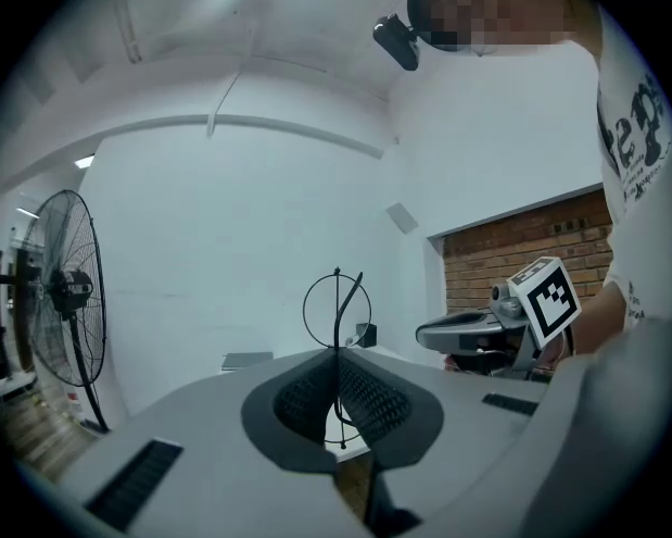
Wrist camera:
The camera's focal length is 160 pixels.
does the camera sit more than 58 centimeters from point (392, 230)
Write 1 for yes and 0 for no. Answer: 1
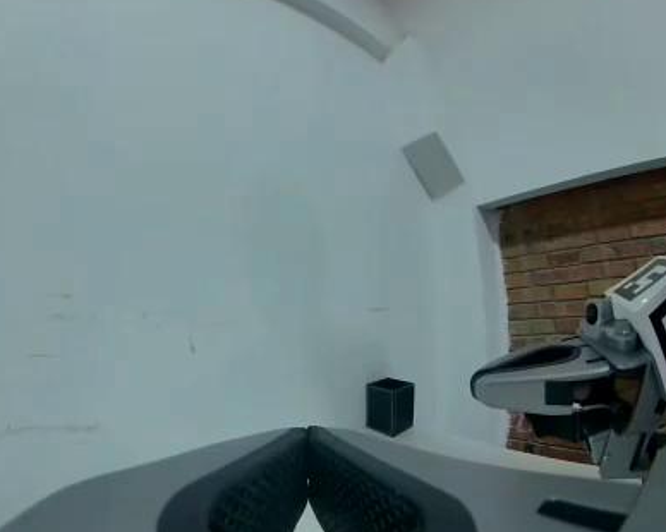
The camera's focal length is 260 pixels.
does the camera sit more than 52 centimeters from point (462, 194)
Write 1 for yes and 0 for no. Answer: 1
